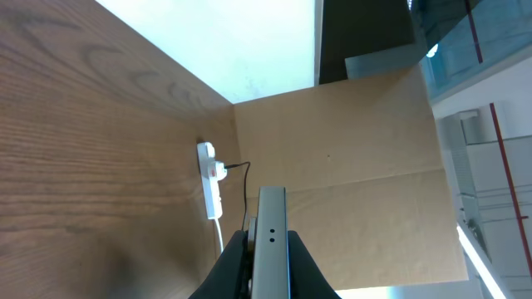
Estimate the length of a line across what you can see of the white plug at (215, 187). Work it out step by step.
True span ≈ 20.6 cm
Edges: (209, 142), (220, 216)
Apparent span = √((220 − 209)² + (216 − 142)²) = 75 px
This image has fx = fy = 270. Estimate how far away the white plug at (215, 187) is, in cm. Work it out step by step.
Depth = focal length × true span / apparent span = 270 × 20.6 / 75 = 74.2 cm
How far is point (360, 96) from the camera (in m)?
1.057
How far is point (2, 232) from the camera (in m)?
0.252
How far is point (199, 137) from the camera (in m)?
0.771
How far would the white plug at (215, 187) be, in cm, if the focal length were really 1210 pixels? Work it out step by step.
Depth = focal length × true span / apparent span = 1210 × 20.6 / 75 = 332.3 cm
